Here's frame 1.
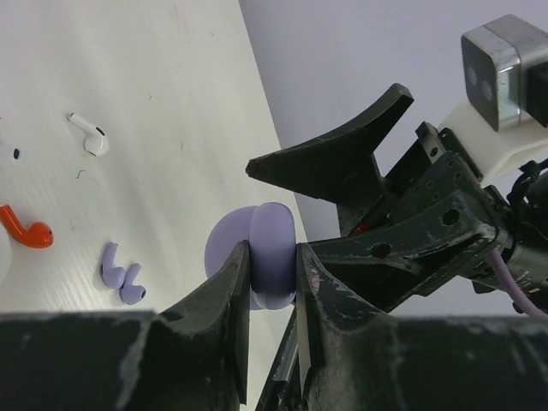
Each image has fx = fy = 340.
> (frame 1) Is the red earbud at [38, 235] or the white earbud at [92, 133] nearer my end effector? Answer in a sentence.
If you compare the red earbud at [38, 235] and the white earbud at [92, 133], the one nearest the gripper jaws is the red earbud.
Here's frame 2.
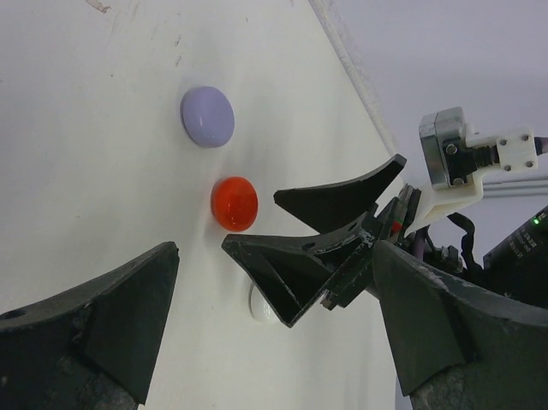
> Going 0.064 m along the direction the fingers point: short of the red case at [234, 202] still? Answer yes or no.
yes
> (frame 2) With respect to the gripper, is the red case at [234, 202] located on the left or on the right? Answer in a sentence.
To reach the red case at [234, 202], the hand has to go left.
